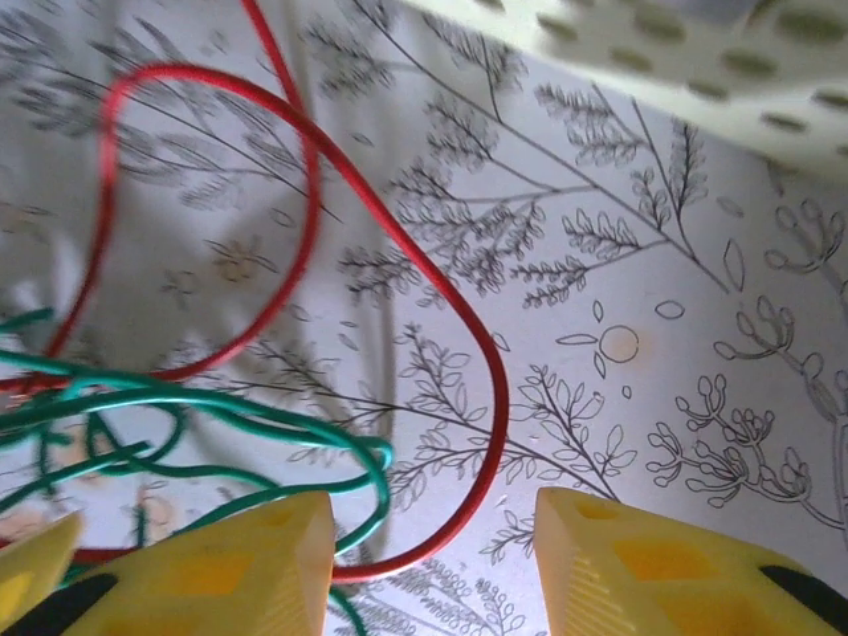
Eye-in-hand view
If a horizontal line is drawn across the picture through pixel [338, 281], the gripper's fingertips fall below it.
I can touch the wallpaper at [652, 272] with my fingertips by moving 5.1 centimetres right, 3.1 centimetres up and 4.2 centimetres forward.
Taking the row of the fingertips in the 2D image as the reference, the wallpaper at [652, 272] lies above it.
